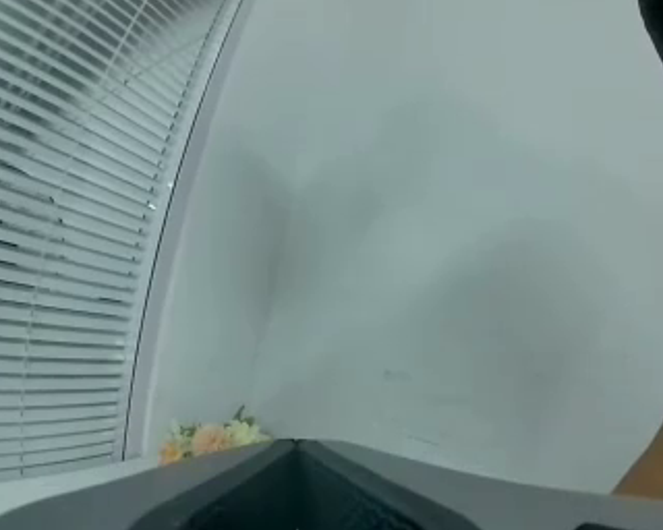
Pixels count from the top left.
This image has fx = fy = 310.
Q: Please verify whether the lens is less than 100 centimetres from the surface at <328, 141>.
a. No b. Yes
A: b. Yes
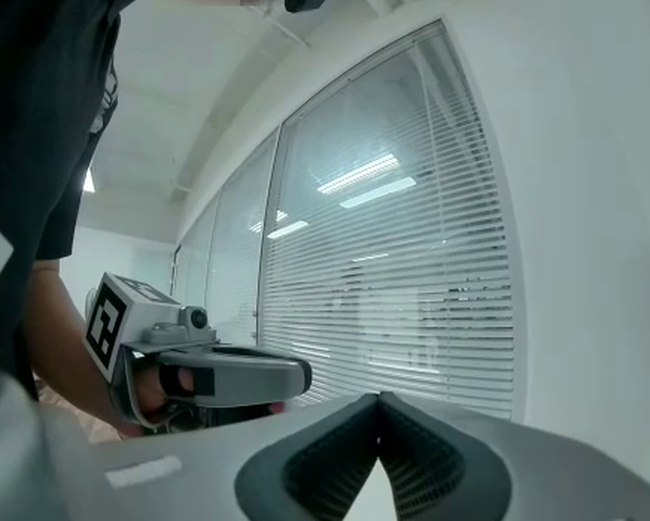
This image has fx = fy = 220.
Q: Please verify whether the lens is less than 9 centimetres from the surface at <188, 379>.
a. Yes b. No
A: b. No
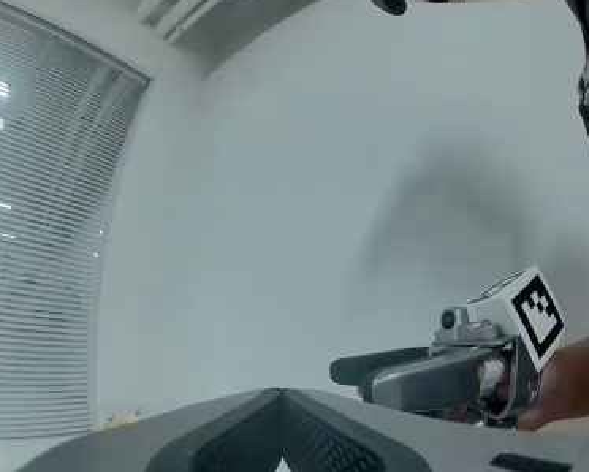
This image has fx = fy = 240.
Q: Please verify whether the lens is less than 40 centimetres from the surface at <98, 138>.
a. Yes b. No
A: b. No
